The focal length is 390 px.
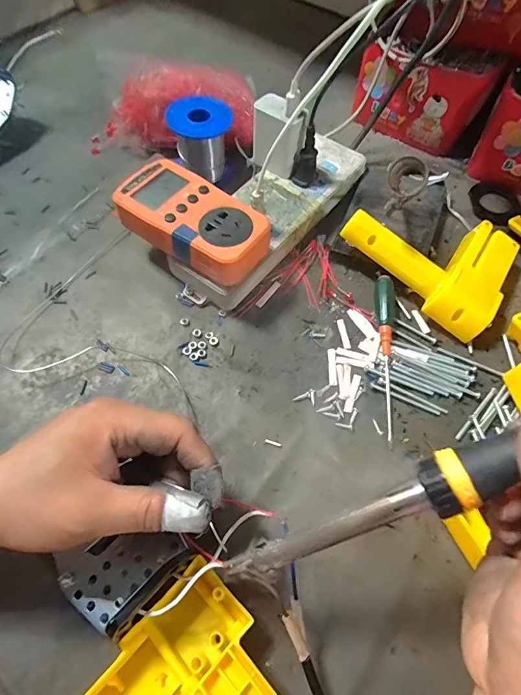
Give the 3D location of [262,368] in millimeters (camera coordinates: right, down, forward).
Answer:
(2, 17, 319)

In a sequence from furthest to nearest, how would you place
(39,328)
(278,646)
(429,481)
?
1. (39,328)
2. (278,646)
3. (429,481)

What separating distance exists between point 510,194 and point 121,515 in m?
0.482

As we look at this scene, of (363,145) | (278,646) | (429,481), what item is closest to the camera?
(429,481)

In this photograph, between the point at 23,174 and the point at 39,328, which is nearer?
the point at 39,328

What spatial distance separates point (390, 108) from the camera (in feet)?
1.451

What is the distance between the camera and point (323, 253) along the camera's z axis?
0.375m

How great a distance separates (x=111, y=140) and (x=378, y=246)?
33.5 cm

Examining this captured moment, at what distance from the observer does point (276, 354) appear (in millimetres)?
326

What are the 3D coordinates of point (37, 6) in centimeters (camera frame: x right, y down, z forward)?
(-31.8, -48.8, 55.1)

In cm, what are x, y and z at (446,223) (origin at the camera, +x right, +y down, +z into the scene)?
(19.5, -13.0, 40.6)

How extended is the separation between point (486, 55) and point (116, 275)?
451 millimetres

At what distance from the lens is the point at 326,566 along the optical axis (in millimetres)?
254

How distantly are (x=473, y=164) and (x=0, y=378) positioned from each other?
0.508 metres

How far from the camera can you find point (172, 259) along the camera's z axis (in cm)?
32.9

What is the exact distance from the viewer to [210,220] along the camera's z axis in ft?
1.003

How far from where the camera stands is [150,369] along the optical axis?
31.4 centimetres

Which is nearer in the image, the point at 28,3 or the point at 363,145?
the point at 363,145

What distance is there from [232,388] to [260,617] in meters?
0.153

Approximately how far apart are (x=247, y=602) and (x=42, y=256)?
0.338m

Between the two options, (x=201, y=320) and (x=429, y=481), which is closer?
(x=429, y=481)

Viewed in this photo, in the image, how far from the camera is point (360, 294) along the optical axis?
1.174ft

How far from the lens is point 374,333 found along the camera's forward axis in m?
0.336
